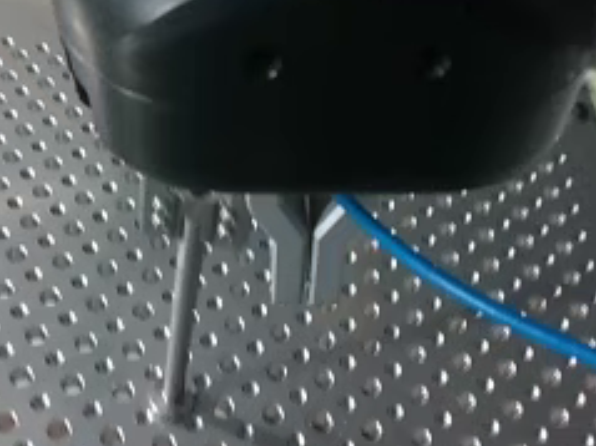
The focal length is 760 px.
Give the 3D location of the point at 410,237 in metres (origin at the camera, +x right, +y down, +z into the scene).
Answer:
(0.056, 0.008, 0.382)

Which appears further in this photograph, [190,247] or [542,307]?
[542,307]

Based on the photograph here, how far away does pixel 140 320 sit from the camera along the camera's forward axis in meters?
0.32

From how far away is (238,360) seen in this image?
0.32m

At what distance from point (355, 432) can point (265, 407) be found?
0.04m

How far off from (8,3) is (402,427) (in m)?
0.34

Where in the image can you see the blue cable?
(522,330)

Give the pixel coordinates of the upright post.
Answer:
(180, 310)

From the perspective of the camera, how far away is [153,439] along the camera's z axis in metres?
0.28

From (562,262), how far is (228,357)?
0.592ft

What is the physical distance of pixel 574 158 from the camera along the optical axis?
0.45 metres

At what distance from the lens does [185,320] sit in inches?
9.89

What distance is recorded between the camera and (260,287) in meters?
0.34

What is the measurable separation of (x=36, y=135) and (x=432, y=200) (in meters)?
0.21

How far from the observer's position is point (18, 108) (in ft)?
1.29

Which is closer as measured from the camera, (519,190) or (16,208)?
(16,208)

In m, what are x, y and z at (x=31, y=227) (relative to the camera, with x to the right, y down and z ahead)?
(-0.123, 0.002, 0.342)

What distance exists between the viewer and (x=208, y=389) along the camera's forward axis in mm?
302

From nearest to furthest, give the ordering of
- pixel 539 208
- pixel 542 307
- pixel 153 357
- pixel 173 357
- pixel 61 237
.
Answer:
pixel 173 357
pixel 153 357
pixel 61 237
pixel 542 307
pixel 539 208
